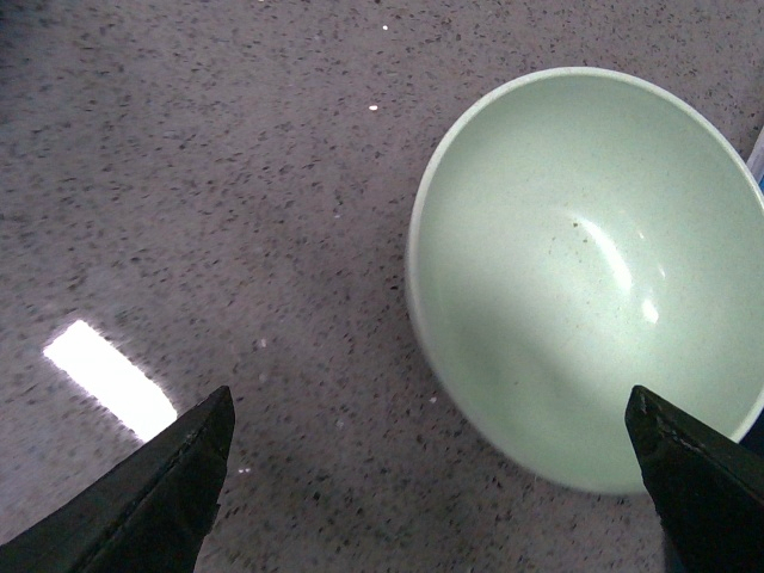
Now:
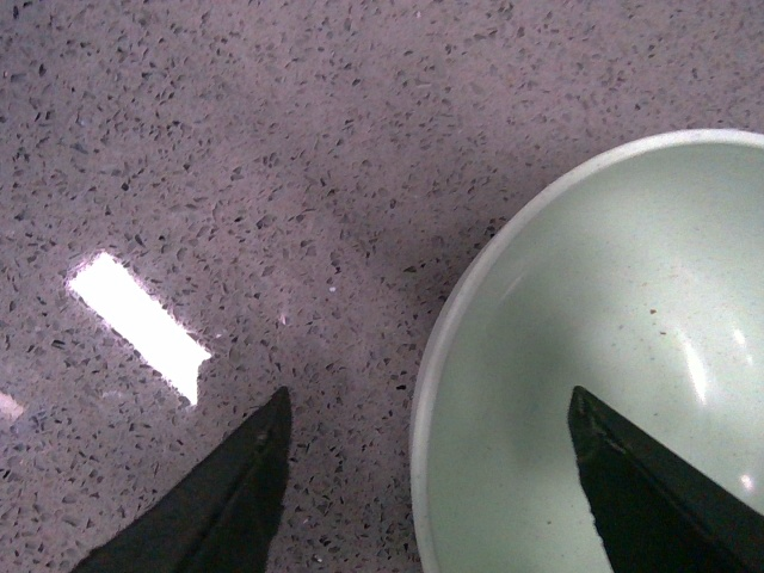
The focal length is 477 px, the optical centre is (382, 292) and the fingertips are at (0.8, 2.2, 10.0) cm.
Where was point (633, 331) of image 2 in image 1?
[563, 241]
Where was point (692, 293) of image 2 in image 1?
[601, 206]
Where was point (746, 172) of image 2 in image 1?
[610, 100]
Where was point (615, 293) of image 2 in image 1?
[545, 212]
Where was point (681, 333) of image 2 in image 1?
[598, 239]
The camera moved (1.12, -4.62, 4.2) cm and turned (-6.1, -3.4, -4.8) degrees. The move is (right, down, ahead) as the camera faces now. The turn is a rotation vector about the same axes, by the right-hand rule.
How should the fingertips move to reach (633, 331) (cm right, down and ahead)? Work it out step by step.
Match in image 1: (563, 241)
Lens distortion: small
Without the rotation = (563, 241) rotated by (6.1, 3.4, 4.8) degrees = (605, 204)
Parallax in y = 204 - 331 = -127 px
Pixels from centre = 204 - 292 = -88 px
Depth = (focal length * move down - pixels from centre * move ahead) / parallax = (477 * (-4.62) - (-88) * 4.2) / (-127) = (-2203.74 - (-369.6)) / (-127) = -1834.14 / (-127) = 14.4 cm
Right of the camera = (x - centre x) * depth / focal length = (633 - 382) * 14.4 / 477 = 7.6 cm
Down from the camera = (y - centre y) * depth / focal length = (331 - 292) * 14.4 / 477 = 1.2 cm
From the fingertips = (right, down, depth) - fingertips = (7.6, 1.2, 14.4) - (0.8, 2.2, 10.0) = (6.8, -1.0, 4.4) cm
Between the fingers? no
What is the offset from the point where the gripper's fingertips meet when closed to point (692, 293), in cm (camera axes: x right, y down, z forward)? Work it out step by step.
Match in image 1: (601, 206)
Lens distortion: small
Without the rotation = (601, 206) rotated by (6.1, 3.4, 4.8) degrees = (651, 170)
Parallax in y = 170 - 293 = -123 px
Pixels from centre = 170 - 292 = -122 px
Depth = (focal length * move down - pixels from centre * move ahead) / parallax = (477 * (-4.62) - (-122) * 4.2) / (-123) = (-2203.74 - (-512.4)) / (-123) = -1691.34 / (-123) = 13.8 cm
Right of the camera = (x - centre x) * depth / focal length = (692 - 382) * 13.8 / 477 = 9.0 cm
Down from the camera = (y - centre y) * depth / focal length = (293 - 292) * 13.8 / 477 = 0.0 cm
From the fingertips = (right, down, depth) - fingertips = (9.0, 0.0, 13.8) - (0.8, 2.2, 10.0) = (8.2, -2.2, 3.8) cm
Between the fingers? no
